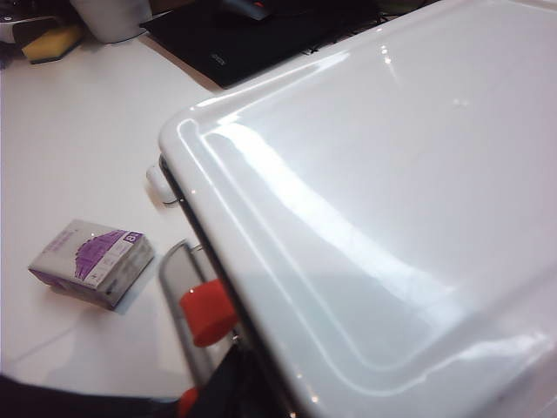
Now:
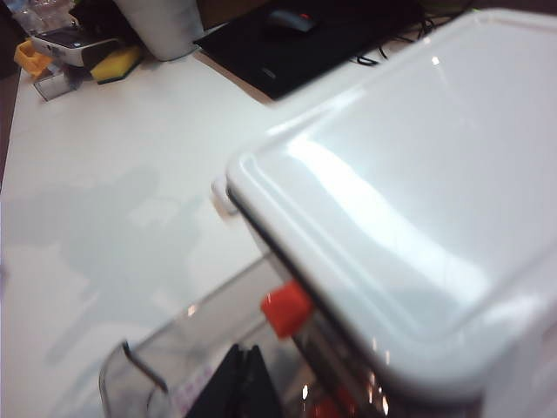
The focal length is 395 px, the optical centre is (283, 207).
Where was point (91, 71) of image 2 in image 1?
[23, 49]
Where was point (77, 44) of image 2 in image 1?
[7, 19]
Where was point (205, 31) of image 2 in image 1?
[154, 15]
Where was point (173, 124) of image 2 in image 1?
[111, 108]
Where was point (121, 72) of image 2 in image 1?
[57, 52]
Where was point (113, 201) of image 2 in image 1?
[34, 189]
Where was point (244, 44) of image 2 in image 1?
[194, 30]
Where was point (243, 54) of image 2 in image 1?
[192, 39]
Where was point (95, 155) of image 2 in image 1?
[18, 138]
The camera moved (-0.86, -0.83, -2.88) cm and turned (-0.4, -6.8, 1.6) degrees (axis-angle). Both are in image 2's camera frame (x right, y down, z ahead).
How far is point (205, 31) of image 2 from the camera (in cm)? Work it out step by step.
In image 1: (154, 15)
Lens distortion: small
Corrected for the turn = (154, 15) rotated by (0.4, 6.8, -1.6) degrees = (199, 21)
Parallax in y = 21 - 31 = -10 px
Pixels from centre = 21 - 207 = -186 px
Depth = (focal length × move down - pixels from centre × move ahead) / parallax = (395 × (-0.83) - (-186) × (-2.88)) / (-10) = (-327.85 - 535.68) / (-10) = -863.53 / (-10) = 86.4 cm
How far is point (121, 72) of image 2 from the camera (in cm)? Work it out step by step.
In image 1: (57, 52)
Lens distortion: small
Corrected for the turn = (57, 52) rotated by (0.4, 6.8, -1.6) degrees = (111, 63)
Parallax in x = 111 - 121 = -10 px
Pixels from centre = 111 - 283 = -172 px
Depth = (focal length × move right - pixels from centre × move ahead) / parallax = (395 × (-0.86) - (-172) × (-2.88)) / (-10) = (-339.7 - 495.36) / (-10) = -835.06 / (-10) = 83.5 cm
